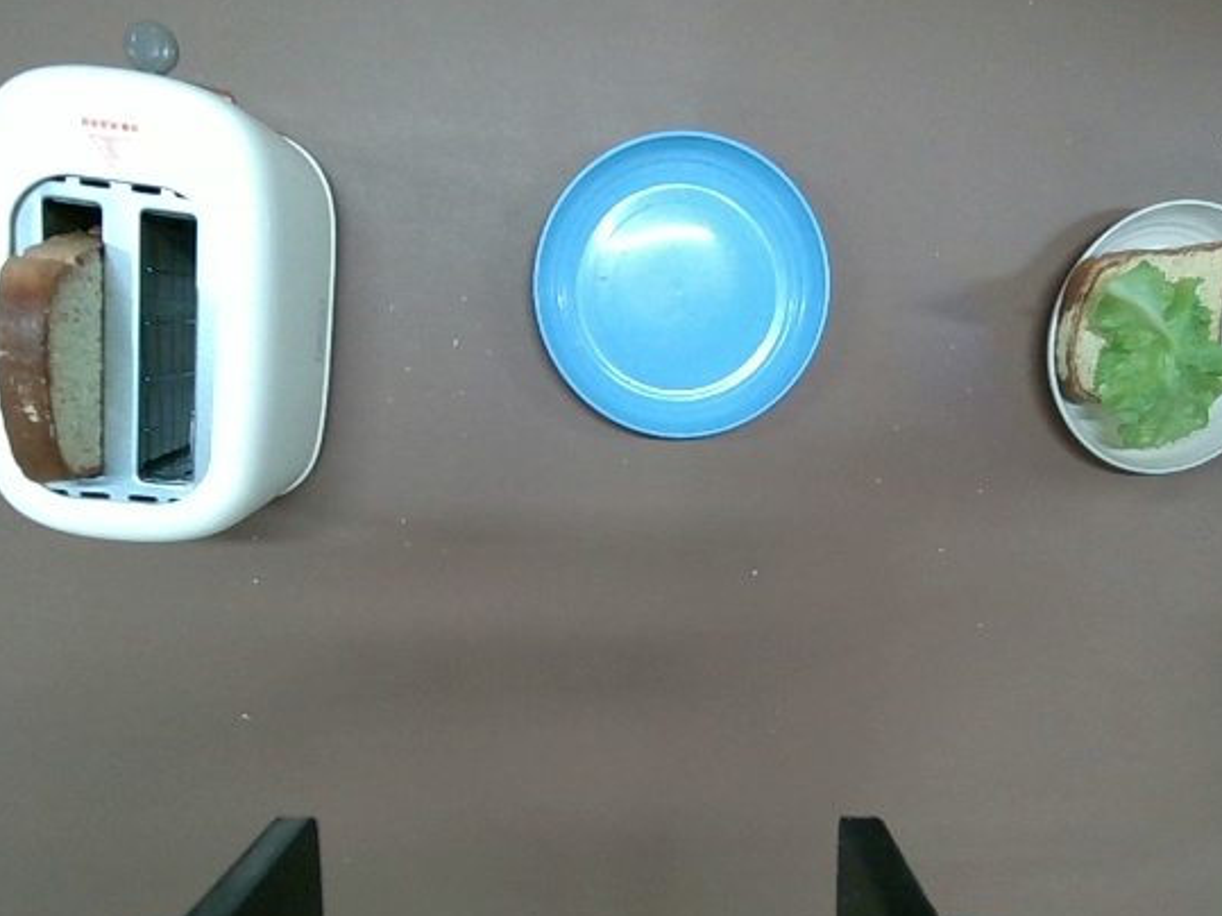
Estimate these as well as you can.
[request] dist the slice @ (48, 295) to the blue plate @ (683, 277)?
[reply] 36.9 centimeters
[request] will need to grip the blue plate, how wide is it
[reply] 19.9 centimeters
[request] Which has the larger distance to the camera, the blue plate or the slice @ (48, 295)?
[reply] The blue plate
